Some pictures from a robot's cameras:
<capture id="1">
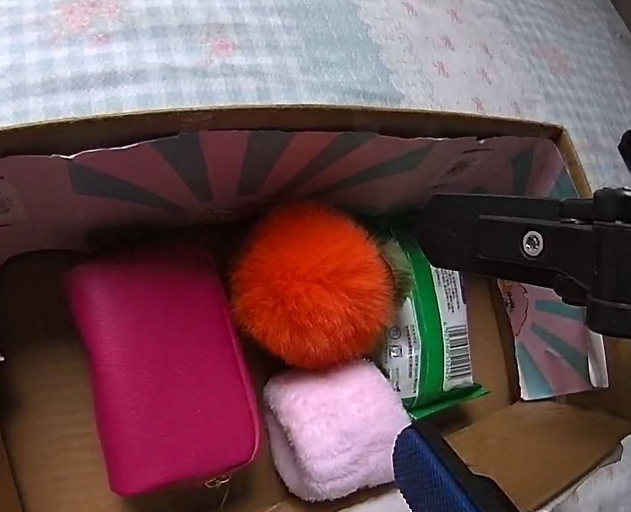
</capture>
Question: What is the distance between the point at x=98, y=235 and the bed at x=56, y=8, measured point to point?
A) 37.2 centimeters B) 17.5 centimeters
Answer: B

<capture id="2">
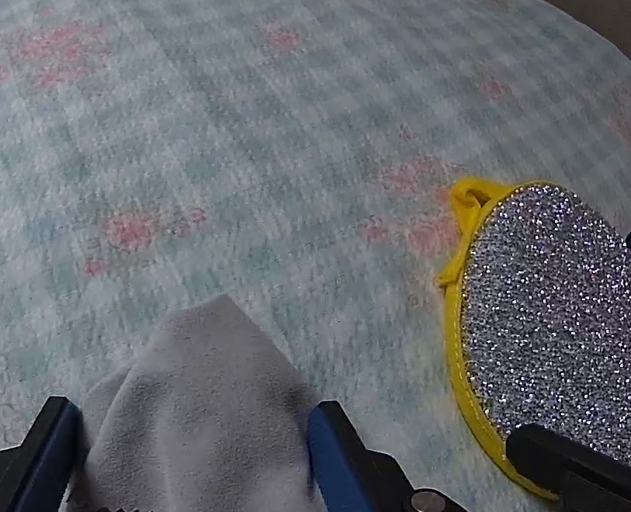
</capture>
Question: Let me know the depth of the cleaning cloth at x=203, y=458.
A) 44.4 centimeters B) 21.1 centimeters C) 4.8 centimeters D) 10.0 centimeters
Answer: D

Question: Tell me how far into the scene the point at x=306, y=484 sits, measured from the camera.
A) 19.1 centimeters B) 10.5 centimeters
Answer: B

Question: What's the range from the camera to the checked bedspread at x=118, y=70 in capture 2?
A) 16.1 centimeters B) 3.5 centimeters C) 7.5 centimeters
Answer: A

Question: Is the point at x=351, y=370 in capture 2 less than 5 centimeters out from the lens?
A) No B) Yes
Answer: A

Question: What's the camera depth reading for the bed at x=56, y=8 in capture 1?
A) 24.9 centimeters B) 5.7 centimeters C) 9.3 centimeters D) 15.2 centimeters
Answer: A

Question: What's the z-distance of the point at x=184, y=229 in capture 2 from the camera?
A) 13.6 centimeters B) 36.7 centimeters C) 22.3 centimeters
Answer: A

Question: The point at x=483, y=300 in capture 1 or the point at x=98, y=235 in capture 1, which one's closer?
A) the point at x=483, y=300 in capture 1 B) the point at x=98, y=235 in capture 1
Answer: B

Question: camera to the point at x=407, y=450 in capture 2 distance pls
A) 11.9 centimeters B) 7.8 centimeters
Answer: A

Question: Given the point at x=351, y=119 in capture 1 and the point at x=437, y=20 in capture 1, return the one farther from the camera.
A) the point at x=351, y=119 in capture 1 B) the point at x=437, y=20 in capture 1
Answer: B

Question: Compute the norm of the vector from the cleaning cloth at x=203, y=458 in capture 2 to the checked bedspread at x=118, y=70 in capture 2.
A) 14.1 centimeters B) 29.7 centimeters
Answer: A

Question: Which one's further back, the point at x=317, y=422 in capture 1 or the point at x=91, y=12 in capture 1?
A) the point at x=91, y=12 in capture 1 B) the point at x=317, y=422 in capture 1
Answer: A

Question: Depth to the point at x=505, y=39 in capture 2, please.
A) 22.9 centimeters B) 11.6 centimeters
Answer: A

